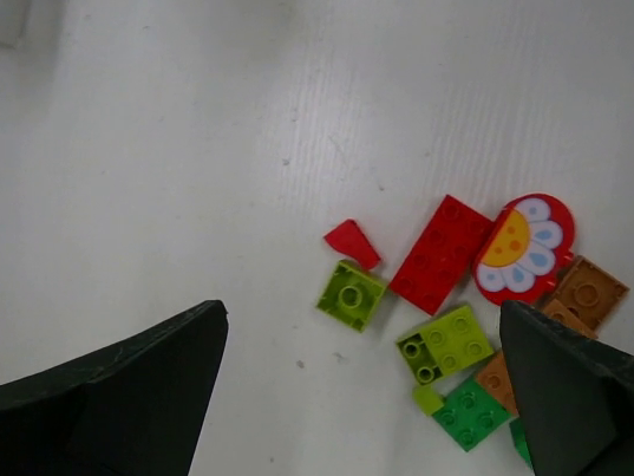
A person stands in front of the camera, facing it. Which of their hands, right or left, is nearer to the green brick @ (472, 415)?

Left

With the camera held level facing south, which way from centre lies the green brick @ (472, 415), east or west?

West

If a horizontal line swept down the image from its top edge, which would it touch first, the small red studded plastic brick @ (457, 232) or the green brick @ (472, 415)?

The small red studded plastic brick

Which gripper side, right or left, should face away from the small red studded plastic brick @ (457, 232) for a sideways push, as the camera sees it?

Left

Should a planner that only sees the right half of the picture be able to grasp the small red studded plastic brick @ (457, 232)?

Yes

